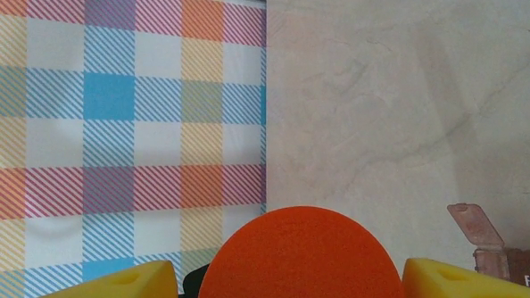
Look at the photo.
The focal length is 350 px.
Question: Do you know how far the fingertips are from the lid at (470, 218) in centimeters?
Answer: 21.1 cm.

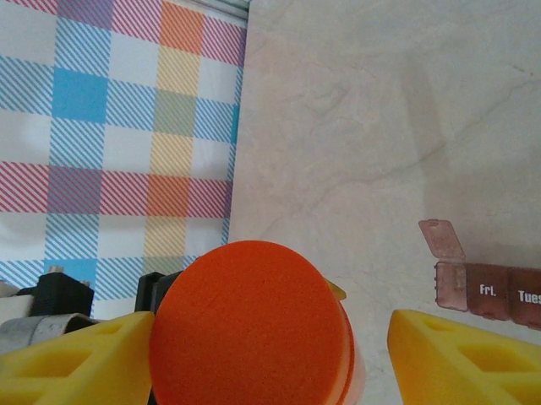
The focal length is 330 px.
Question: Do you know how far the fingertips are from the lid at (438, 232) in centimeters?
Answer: 22.1 cm.

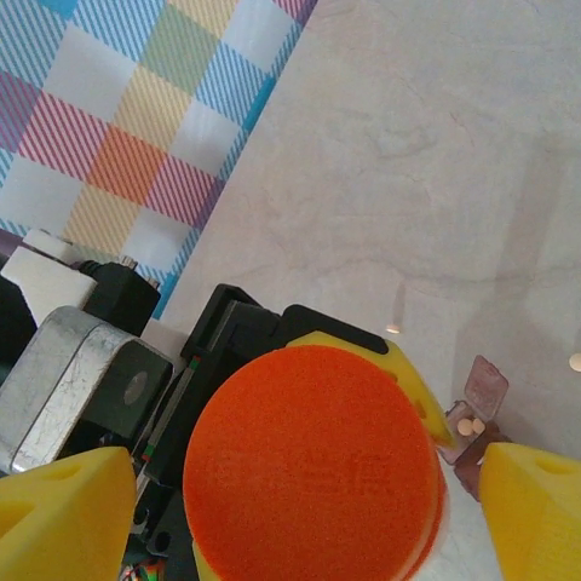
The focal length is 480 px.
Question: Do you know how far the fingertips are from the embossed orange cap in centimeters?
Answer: 0.5 cm.

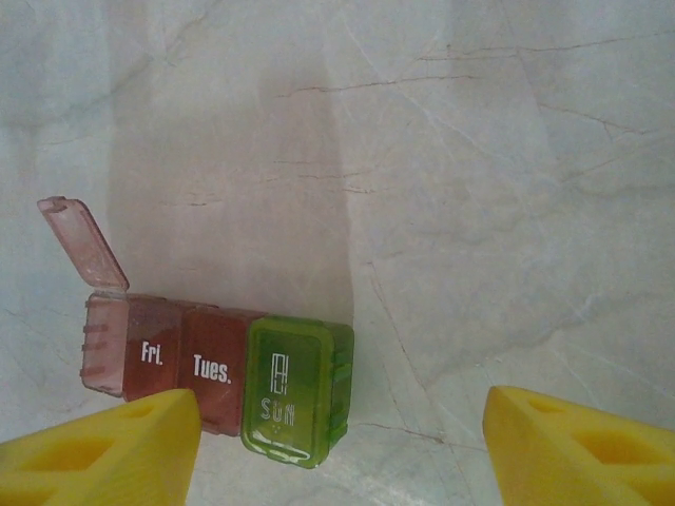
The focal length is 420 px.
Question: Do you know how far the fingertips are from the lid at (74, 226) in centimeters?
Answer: 11.6 cm.

